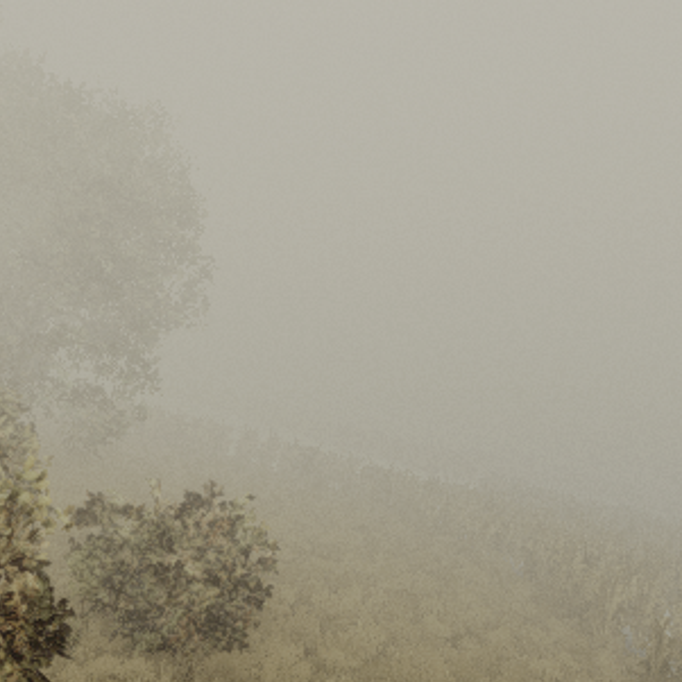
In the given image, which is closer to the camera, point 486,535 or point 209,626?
point 209,626

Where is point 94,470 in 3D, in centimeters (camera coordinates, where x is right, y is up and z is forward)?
(-779, -411, 2417)

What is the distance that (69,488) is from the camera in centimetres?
2024

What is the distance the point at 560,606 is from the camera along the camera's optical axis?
63.7ft

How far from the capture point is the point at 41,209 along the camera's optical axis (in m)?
28.1

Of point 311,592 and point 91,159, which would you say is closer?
point 311,592

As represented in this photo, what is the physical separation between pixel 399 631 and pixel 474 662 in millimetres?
1533

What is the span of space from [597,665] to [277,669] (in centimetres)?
731

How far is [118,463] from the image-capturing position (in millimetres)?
26861

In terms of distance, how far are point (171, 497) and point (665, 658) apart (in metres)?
13.6

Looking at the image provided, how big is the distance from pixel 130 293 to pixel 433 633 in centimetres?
1584

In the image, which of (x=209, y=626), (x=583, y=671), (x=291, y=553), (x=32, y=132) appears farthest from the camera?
(x=32, y=132)

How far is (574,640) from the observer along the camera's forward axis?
15683 mm

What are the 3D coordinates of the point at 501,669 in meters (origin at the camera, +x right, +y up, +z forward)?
(2.99, -5.99, 13.34)

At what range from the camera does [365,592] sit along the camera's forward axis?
55.3ft

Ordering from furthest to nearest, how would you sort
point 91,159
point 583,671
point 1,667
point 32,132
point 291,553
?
point 91,159 > point 32,132 > point 291,553 > point 583,671 > point 1,667

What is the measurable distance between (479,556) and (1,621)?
1901 cm

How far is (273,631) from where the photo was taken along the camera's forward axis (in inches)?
502

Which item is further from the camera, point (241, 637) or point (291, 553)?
point (291, 553)

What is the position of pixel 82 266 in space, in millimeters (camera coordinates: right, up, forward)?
(-7413, 2194, 21694)

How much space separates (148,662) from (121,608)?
31.9 inches
